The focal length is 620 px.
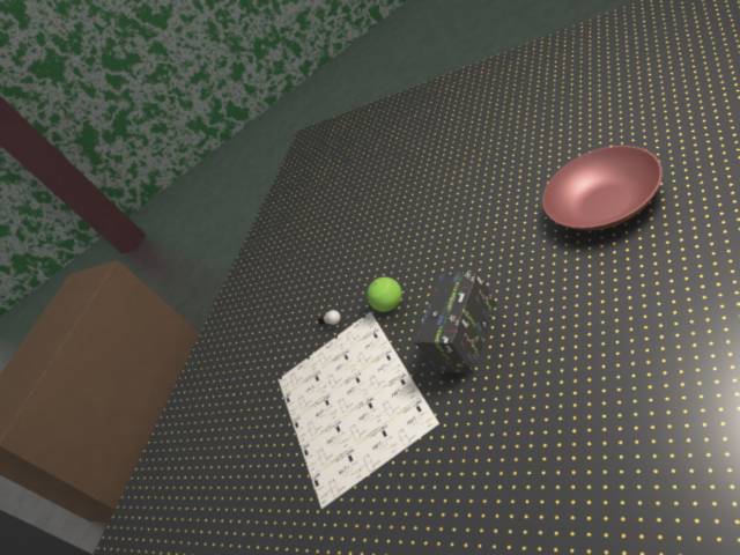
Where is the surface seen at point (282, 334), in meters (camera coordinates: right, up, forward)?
(-0.171, -0.112, 1.216)

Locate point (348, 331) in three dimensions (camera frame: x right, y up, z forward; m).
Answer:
(-0.039, -0.097, 1.122)

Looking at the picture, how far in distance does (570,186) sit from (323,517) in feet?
2.166

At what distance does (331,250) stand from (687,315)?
2.383 ft

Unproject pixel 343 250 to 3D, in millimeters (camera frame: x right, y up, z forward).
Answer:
(-55, 57, 1300)

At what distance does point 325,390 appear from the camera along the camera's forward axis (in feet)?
3.452

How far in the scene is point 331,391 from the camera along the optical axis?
1.043 m

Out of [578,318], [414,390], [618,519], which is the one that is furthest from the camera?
[414,390]

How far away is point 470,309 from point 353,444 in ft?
0.891

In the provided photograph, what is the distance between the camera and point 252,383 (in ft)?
3.822

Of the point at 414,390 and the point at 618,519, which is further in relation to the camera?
the point at 414,390

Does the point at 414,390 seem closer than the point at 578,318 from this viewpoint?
No

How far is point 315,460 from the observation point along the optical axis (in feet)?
3.154

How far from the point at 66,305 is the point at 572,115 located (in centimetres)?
191.7

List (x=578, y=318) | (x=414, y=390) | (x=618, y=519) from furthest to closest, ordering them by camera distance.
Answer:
1. (x=414, y=390)
2. (x=578, y=318)
3. (x=618, y=519)

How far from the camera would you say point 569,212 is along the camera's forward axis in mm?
1020

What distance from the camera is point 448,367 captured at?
0.929 meters

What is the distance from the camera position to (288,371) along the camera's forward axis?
1134mm

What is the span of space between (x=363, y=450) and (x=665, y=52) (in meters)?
0.931

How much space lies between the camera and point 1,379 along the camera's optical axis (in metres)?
2.161

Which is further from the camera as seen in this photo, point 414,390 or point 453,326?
point 414,390

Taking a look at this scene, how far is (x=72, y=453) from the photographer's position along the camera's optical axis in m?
2.060

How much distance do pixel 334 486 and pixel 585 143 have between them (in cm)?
73.8
